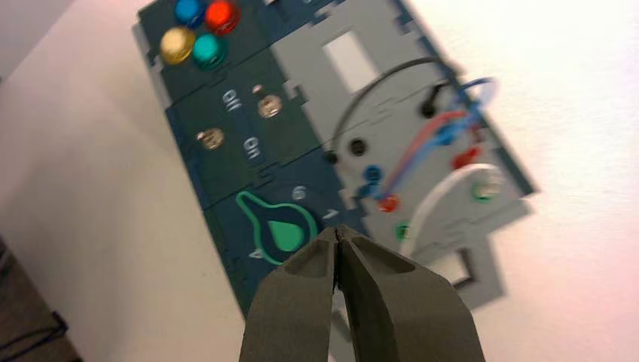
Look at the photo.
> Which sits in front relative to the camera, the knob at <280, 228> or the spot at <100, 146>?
the knob at <280, 228>
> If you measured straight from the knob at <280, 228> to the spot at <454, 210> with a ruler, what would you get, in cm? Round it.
12 cm
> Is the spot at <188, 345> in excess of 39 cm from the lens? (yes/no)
no
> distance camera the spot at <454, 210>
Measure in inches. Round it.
9 in
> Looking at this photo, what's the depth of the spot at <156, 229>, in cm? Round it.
34 cm
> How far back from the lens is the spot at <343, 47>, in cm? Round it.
26 cm
